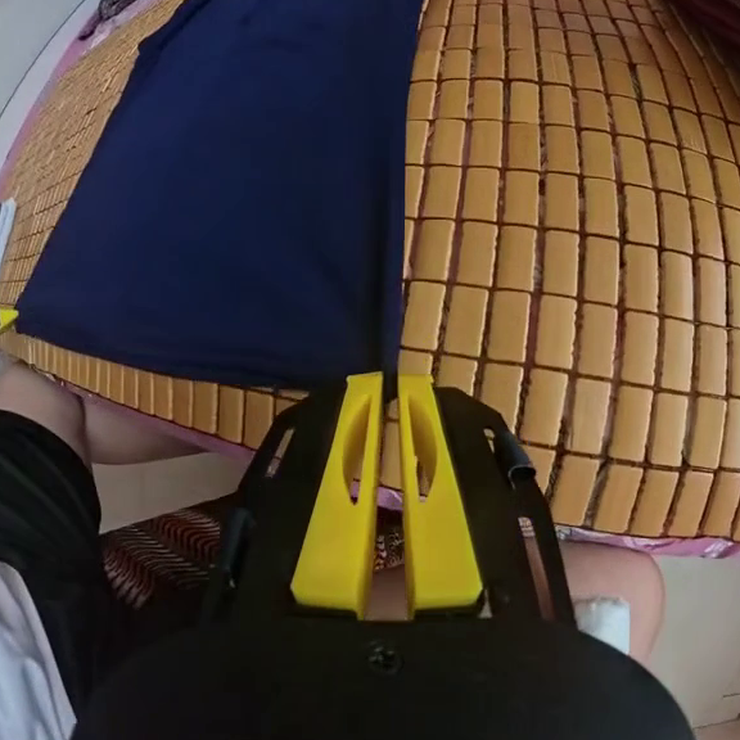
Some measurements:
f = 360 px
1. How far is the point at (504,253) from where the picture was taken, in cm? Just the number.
17.5
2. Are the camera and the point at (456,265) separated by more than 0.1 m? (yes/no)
Yes
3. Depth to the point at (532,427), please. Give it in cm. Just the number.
16.3
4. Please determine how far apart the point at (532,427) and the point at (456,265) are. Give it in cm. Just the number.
9.2
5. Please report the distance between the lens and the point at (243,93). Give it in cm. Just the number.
24.8
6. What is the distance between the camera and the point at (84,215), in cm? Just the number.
31.0
